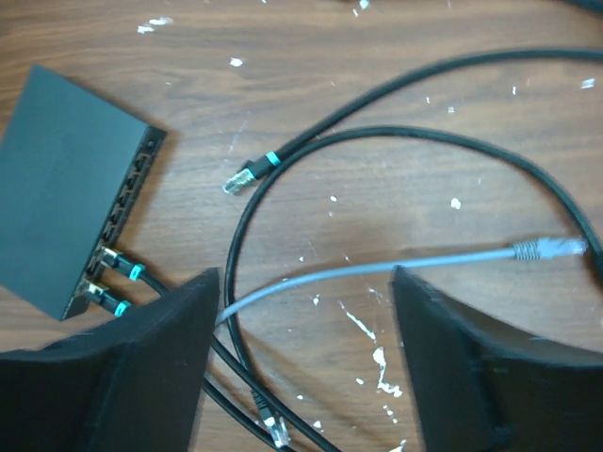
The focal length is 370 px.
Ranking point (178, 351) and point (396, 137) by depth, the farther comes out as point (396, 137).
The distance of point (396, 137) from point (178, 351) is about 20.0 centimetres.
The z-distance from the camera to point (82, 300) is 28.1 centimetres.
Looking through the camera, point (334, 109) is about 25.4 centimetres away.
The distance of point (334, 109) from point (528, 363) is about 22.1 centimetres.
